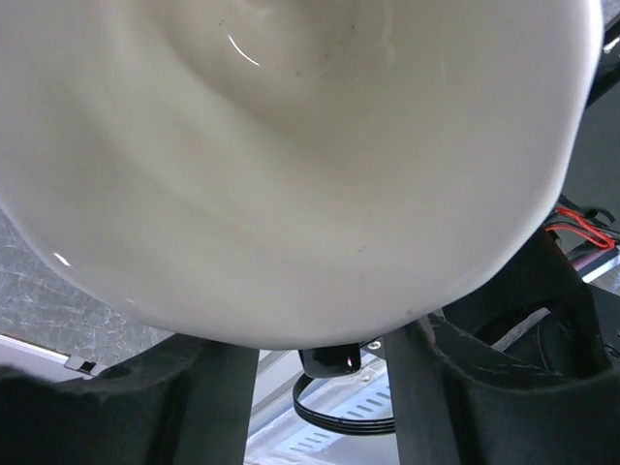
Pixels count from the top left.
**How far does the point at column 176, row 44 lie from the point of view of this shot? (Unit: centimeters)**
13.3 cm.

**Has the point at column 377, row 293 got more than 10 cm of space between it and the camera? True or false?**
False.

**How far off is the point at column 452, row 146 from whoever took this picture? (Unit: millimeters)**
94 mm.

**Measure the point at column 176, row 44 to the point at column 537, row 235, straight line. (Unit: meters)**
0.161 m.

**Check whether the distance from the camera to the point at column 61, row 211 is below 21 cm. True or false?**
True.

